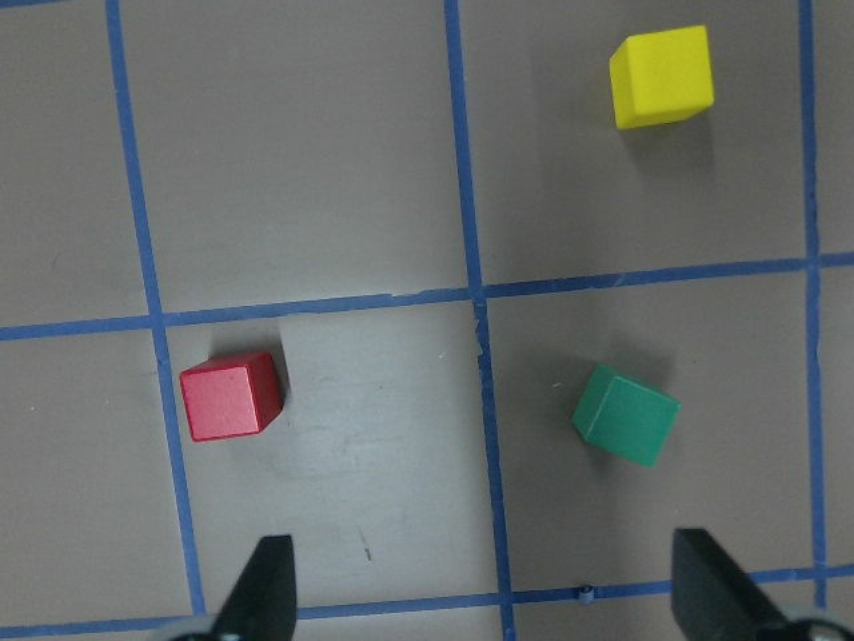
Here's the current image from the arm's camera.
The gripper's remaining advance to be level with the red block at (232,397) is 25.4 centimeters.
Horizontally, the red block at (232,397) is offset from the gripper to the left.
